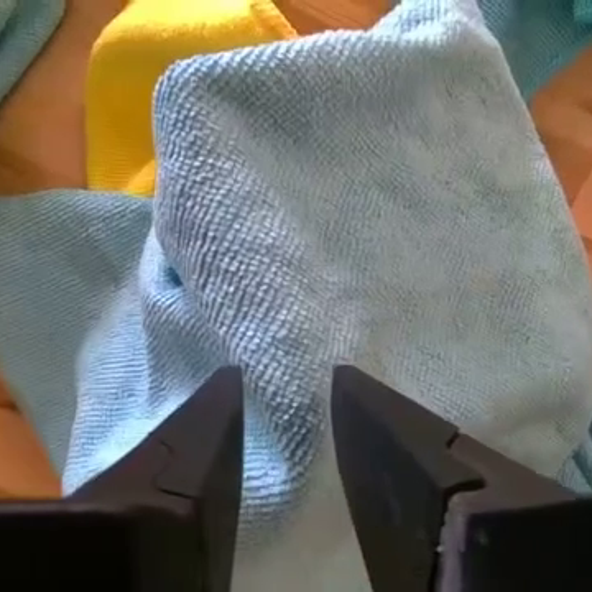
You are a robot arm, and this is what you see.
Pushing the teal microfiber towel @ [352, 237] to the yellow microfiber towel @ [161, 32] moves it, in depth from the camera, farther
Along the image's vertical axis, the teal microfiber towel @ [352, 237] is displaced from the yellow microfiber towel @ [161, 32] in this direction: down.
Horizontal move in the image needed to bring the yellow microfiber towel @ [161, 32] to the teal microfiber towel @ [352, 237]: right.
